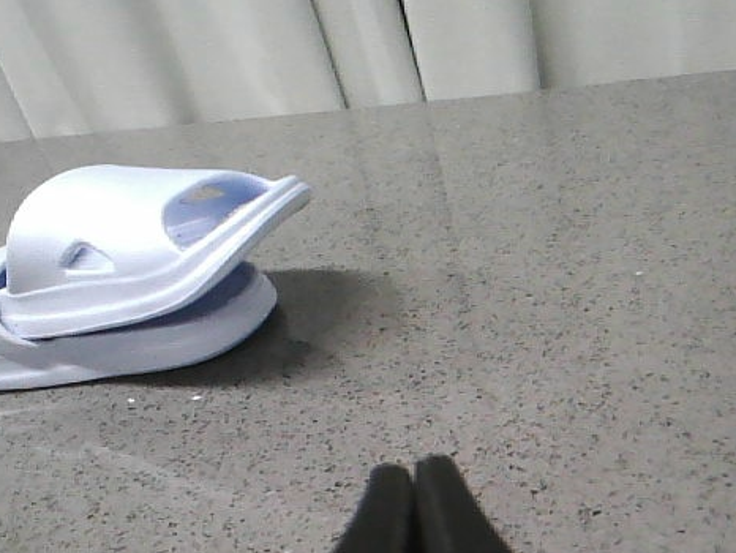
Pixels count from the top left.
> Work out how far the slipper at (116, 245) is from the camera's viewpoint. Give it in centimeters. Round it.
32
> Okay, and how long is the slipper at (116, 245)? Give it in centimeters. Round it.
14
